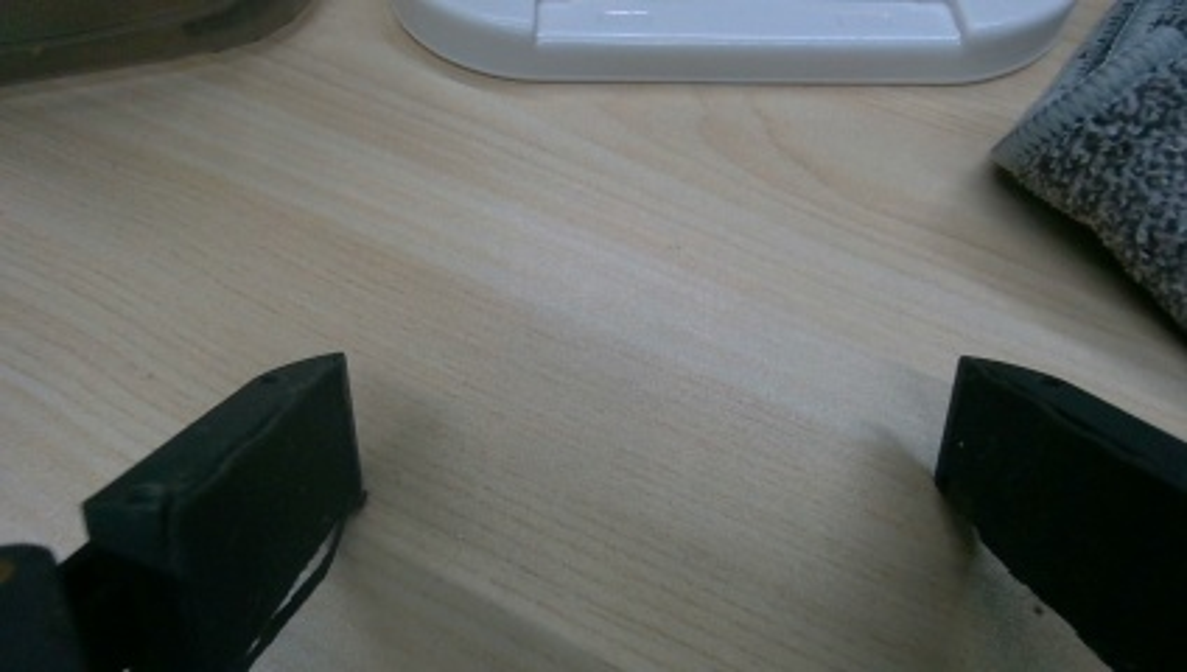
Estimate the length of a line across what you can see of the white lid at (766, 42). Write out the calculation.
True size: about 14.3 cm
Edges: (421, 42), (1051, 42)
Apparent size = 1051 - 421 = 630 px
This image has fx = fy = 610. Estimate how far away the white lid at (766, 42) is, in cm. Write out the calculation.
Distance from the camera = focal length * true size / apparent size = 610 * 14.3 / 630 = 13.8 cm
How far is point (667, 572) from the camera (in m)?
0.09
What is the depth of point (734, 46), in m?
0.13
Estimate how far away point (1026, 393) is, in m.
0.07
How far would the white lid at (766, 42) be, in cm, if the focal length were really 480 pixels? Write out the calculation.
Distance from the camera = focal length * true size / apparent size = 480 * 14.3 / 630 = 10.9 cm
